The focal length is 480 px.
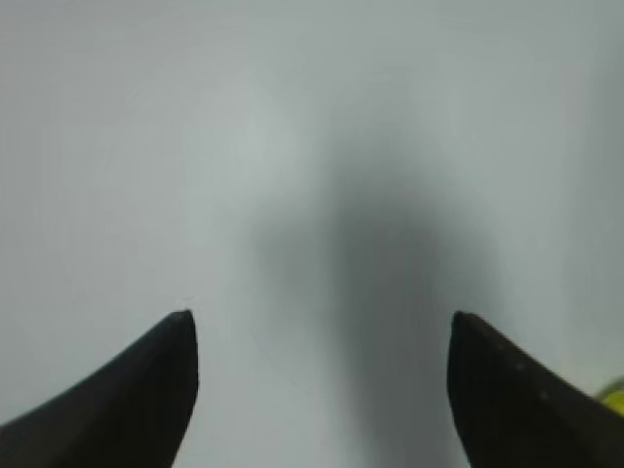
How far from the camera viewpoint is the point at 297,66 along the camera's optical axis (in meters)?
0.323

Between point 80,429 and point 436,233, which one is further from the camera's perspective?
point 436,233

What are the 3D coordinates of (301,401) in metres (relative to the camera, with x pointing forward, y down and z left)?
(0.324, 0.123, 0.007)

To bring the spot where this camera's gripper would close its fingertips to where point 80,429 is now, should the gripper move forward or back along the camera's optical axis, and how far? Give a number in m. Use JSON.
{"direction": "back", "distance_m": 0.050}

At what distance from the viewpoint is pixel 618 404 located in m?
0.326

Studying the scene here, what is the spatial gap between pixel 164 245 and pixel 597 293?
0.975 ft

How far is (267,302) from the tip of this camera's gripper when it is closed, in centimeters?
20.5

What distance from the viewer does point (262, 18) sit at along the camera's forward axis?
323 mm

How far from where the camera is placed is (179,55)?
31.9 centimetres

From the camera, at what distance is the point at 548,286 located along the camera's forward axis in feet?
1.092

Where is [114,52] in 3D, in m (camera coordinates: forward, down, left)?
(0.315, -0.108, 0.129)

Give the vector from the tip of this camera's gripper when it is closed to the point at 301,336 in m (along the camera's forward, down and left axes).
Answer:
(0.203, 0.045, 0.010)

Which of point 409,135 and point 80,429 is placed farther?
point 409,135

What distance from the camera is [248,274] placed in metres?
0.321

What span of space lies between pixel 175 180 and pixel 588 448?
0.288 meters

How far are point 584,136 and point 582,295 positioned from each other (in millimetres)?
110

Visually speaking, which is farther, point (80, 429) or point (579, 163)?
point (579, 163)

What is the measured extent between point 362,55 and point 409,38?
0.114ft

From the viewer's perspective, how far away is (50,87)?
1.026 ft

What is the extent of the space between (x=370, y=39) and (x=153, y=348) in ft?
0.926

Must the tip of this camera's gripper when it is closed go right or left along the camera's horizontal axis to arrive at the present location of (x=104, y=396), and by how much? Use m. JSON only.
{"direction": "left", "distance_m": 0.037}

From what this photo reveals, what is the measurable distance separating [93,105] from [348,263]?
0.197 m

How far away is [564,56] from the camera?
33.1 centimetres

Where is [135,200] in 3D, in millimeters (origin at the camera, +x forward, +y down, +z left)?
(317, -12, 116)

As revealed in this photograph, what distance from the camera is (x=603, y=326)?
0.336 metres
